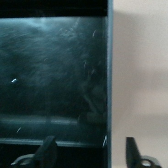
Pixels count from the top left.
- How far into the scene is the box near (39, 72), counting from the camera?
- 0.265 metres
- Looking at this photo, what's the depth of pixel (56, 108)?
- 0.277 metres
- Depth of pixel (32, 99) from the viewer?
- 0.280 metres
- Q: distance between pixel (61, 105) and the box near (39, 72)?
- 0.060 metres
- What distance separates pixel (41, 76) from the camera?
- 0.266 metres
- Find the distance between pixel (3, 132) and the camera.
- 0.304 metres
